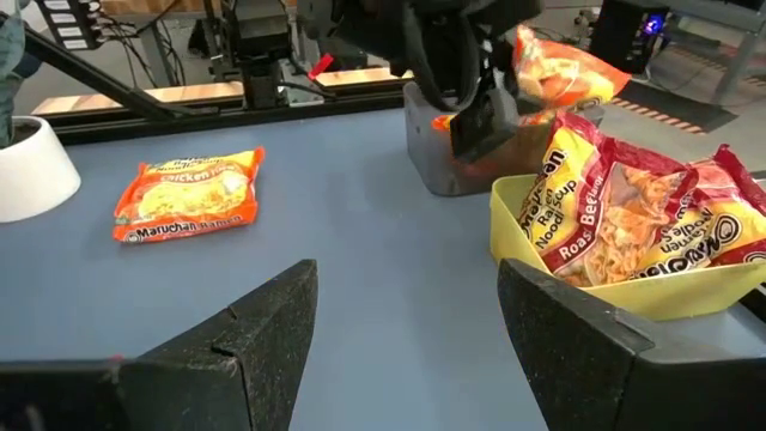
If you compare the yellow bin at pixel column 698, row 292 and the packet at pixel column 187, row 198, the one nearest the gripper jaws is the yellow bin.
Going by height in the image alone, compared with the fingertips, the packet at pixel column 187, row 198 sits higher.
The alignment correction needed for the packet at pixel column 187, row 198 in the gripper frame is 19.7 cm to the left and 6.1 cm down.
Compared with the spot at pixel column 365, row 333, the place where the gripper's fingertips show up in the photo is higher.
